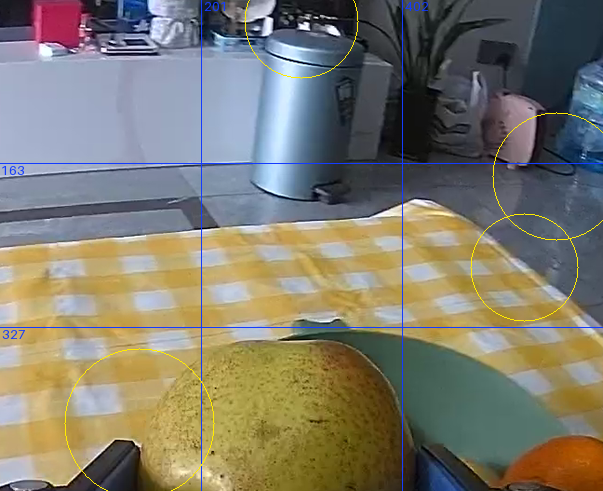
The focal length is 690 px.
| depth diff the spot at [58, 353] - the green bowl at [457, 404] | 0.07 m |
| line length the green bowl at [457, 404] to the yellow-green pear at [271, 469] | 0.29 m |
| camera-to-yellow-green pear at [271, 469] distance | 0.12 m |
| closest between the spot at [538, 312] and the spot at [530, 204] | the spot at [538, 312] |
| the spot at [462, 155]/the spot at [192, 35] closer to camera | the spot at [192, 35] |
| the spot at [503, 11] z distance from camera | 2.35 m |
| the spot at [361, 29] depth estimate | 2.13 m |
